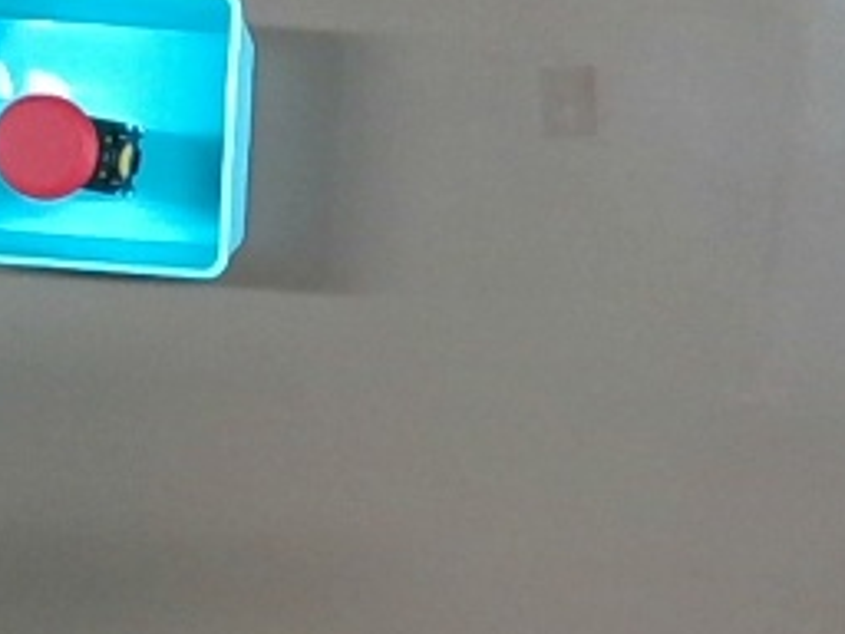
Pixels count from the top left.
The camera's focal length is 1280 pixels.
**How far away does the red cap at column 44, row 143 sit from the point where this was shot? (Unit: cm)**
About 46.8 cm.

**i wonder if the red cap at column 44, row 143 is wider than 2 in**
No.

